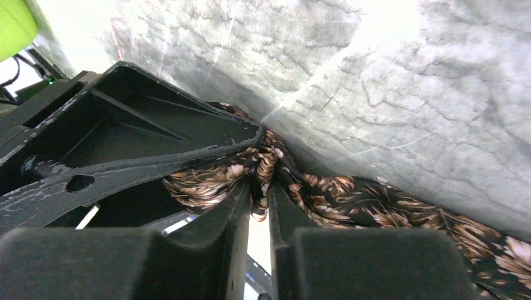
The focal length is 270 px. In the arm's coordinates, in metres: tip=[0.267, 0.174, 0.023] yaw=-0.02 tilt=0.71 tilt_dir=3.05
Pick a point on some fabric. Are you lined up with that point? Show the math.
Fabric: pixel (344, 201)
Where the gripper would land if lowered straight down: (278, 165)
Offset right in the image ~ 0.045 m
Offset up in the image ~ 0.023 m, after correcting for the viewing angle (in raw pixels, the point is below the landing spot)
Image right, in the arm's axes = (cos(yaw), sin(yaw)) = (cos(-0.02), sin(-0.02)) = (1.000, -0.020)
Image up, in the arm's axes = (-sin(yaw), cos(yaw)) = (0.020, 1.000)
Move = offset right * image right + offset up * image up = 0.045 * (1.000, -0.020) + 0.023 * (0.020, 1.000) = (0.045, 0.022) m
Target = tip + move = (0.267, 0.174) + (0.045, 0.022) = (0.312, 0.196) m
Distance to move = sqrt(0.045**2 + 0.022**2) = 0.050 m
Lined up (within 0.02 m)? 0.050 >= 0.02, so no
